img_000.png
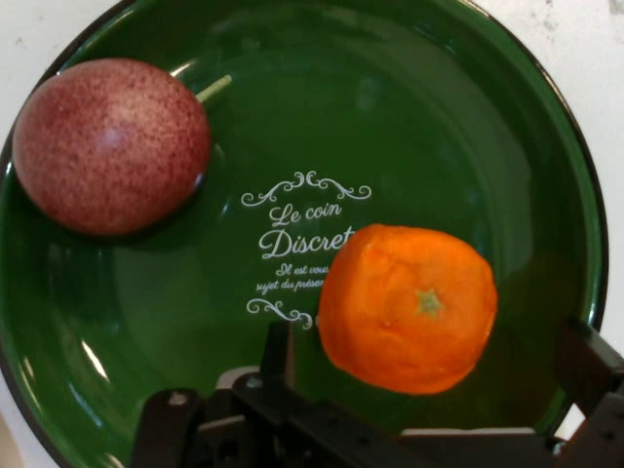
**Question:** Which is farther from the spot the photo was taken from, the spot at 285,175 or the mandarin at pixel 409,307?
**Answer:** the spot at 285,175

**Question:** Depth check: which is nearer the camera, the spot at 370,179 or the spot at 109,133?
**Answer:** the spot at 109,133

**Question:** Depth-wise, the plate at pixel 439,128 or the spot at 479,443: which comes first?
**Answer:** the spot at 479,443

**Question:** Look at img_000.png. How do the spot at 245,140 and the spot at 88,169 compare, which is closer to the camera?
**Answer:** the spot at 88,169

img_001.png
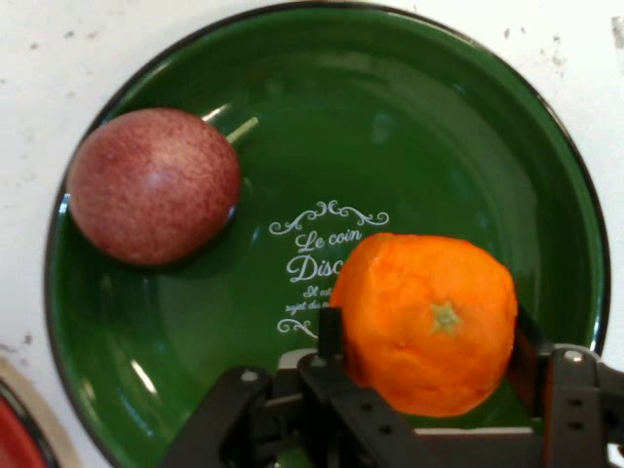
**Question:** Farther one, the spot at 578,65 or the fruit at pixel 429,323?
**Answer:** the spot at 578,65

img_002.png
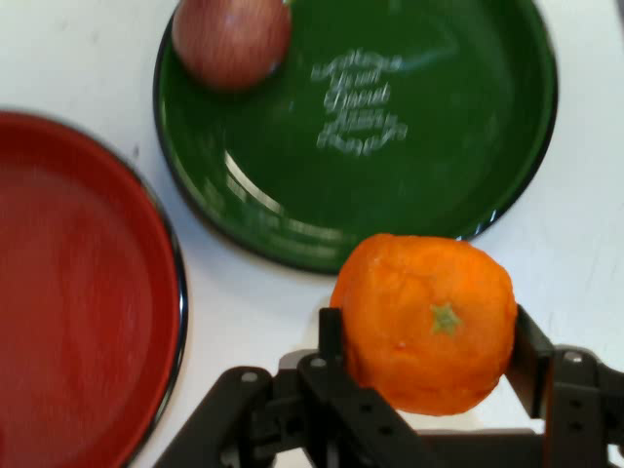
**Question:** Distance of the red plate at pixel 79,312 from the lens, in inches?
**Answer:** 13.8 inches

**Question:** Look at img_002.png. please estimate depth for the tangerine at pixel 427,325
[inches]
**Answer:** 6.1 inches

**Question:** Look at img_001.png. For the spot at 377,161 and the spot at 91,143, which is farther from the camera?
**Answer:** the spot at 377,161

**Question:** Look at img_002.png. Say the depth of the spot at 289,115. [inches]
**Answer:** 14.3 inches

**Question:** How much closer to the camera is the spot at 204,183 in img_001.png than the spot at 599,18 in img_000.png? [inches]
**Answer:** 1.5 inches

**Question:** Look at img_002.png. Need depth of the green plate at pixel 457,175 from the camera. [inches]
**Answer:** 13.6 inches

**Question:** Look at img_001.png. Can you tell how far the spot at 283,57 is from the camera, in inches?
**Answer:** 10.5 inches

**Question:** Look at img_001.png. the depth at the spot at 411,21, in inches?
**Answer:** 9.9 inches

